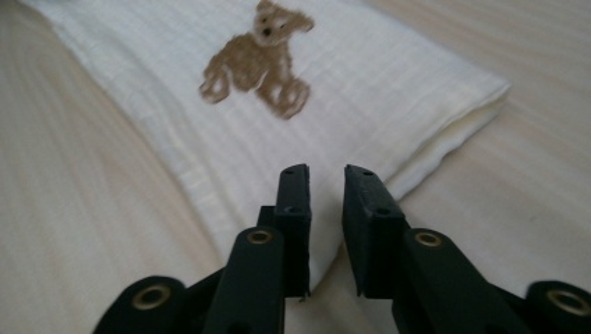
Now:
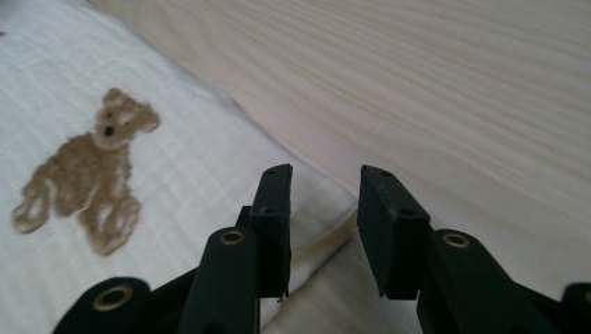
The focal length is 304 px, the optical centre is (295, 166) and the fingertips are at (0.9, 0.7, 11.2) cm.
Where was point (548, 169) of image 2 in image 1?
out of view
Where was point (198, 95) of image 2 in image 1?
[350, 2]
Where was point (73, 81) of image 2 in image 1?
out of view
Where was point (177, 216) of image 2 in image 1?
[344, 93]
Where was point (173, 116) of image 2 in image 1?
[327, 19]
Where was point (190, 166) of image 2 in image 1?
[349, 56]
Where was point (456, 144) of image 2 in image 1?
out of view
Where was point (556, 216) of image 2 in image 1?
out of view
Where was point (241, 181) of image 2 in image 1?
[400, 65]
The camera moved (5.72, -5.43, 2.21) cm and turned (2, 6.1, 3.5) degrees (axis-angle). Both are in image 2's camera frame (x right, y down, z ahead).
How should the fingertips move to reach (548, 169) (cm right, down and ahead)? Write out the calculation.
Same point in image 1: out of view, so can't triangulate
Depth: about 12.9 cm
Right of the camera: about 10.9 cm
Down from the camera: about 0.1 cm
From the fingertips = (right, down, depth) - fingertips = (10.9, 0.1, 12.9) - (0.9, 0.7, 11.2) = (10.0, -0.6, 1.7) cm
Between the fingers? no
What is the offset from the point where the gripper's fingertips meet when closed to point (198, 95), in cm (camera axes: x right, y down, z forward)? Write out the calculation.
Same point in image 1: (350, 2)
Lens distortion: small
With the camera's turn undone = (350, 2) rotated by (-2, -6.1, -3.5) degrees = (307, 15)
Disparity in x = 307 - 198 = 109 px
Pixels from centre = 307 - 295 = 12 px
Depth = (focal length * move right - pixels from centre * move ahead) / disparity = (304 * 5.72 - 12 * 2.21) / 109 = (1738.88 - 26.52) / 109 = 1712.36 / 109 = 15.7 cm
Right of the camera = (x - centre x) * depth / focal length = (198 - 295) * 15.7 / 304 = -5.0 cm
Down from the camera = (y - centre y) * depth / focal length = (95 - 166) * 15.7 / 304 = -3.7 cm
From the fingertips = (right, down, depth) - fingertips = (-5.0, -3.7, 15.7) - (0.9, 0.7, 11.2) = (-5.9, -4.4, 4.5) cm
Between the fingers? no
